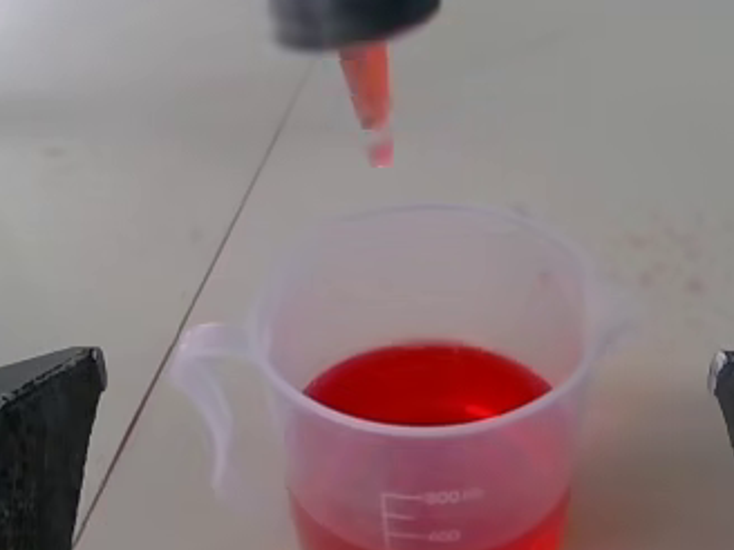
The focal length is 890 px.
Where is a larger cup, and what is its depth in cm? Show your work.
Location: (428, 524)
Edges: (176, 353), (570, 456)
Span in pixels = √((570 − 176)² + (456 − 353)²) = 407 px
Actual span ≈ 11.2 cm
Depth = focal length × actual span / span in pixels = 890 × 11.2 / 407 = 24.5 cm
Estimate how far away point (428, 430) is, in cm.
20.5
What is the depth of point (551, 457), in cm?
22.5
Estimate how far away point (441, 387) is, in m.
0.284
